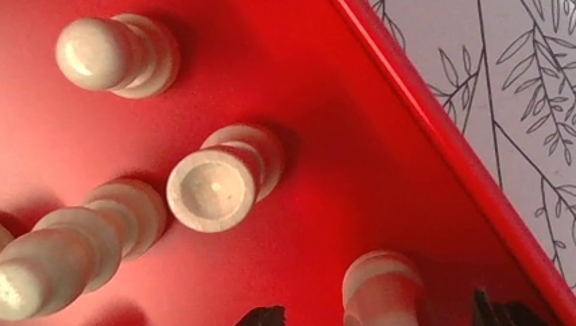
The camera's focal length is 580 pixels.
**What's the z-distance of the red tray at (259, 39) from the camera?**
11.7 centimetres

